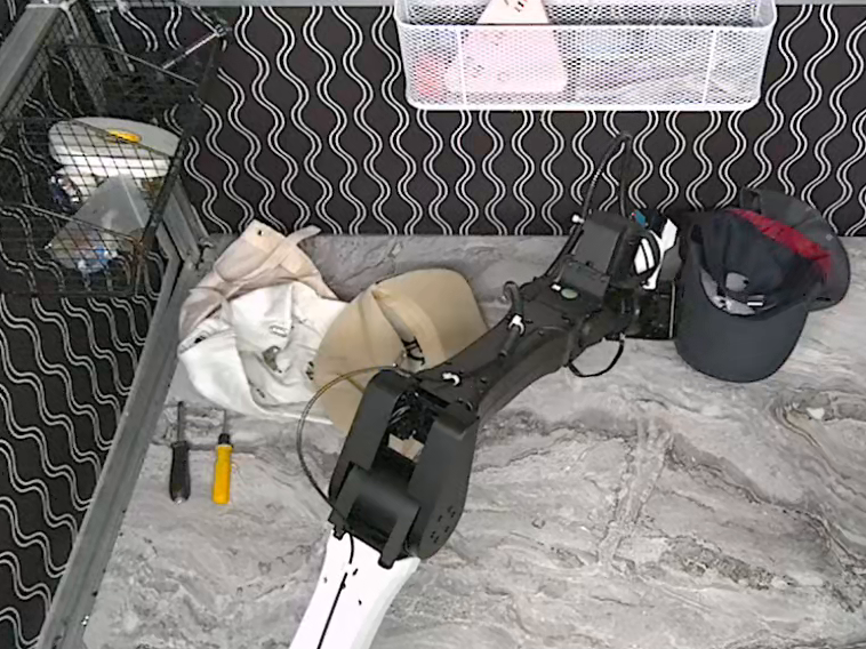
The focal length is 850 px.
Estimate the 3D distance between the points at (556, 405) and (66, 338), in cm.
57.0
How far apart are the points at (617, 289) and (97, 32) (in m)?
0.658
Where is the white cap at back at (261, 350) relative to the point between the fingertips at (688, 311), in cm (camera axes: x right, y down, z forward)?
-52.2, 4.7, 1.8
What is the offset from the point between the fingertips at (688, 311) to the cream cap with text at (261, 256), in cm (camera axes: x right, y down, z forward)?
-55.8, -7.7, 12.3
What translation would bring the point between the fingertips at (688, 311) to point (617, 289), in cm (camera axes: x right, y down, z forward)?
-9.5, -2.0, -12.8
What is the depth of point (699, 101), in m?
0.930
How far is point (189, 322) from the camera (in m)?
1.060
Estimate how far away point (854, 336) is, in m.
1.131
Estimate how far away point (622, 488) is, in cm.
98.6
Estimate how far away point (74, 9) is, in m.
0.915
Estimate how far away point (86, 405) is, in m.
1.012
